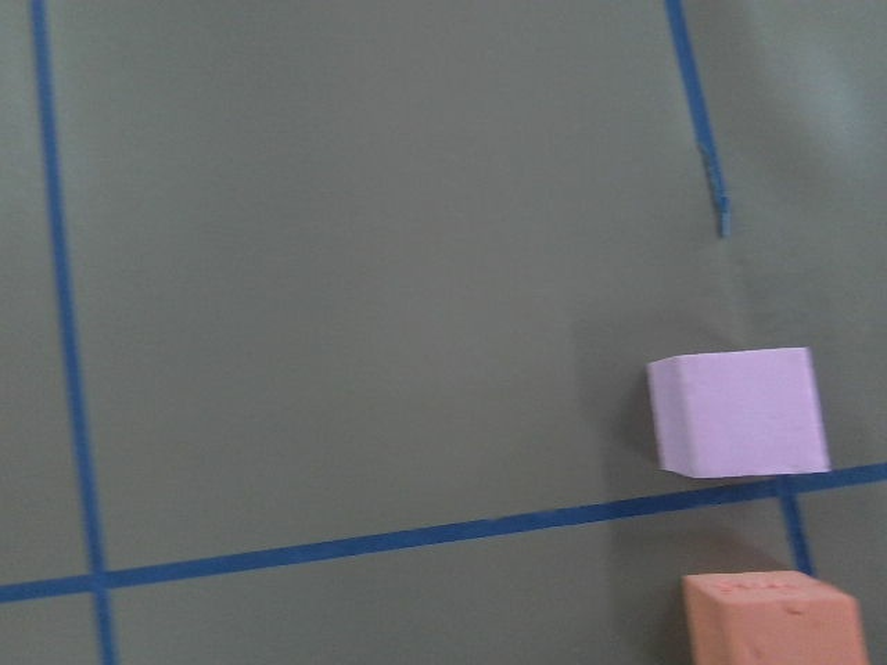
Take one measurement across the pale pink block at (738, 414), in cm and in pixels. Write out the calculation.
Physical size ≈ 5.7 cm
Opposite edges: (734, 353), (742, 474)
Size in the image = √((742 − 734)² + (474 − 353)²) = 121 px
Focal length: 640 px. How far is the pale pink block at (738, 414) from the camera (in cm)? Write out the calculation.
Distance from the camera = focal length × physical size / size in the image = 640 × 5.7 / 121 = 30.1 cm
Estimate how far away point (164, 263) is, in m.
0.369
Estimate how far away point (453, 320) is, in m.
0.365
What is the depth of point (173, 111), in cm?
37.7
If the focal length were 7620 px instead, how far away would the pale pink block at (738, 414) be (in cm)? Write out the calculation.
Distance from the camera = focal length × physical size / size in the image = 7620 × 5.7 / 121 = 359.0 cm
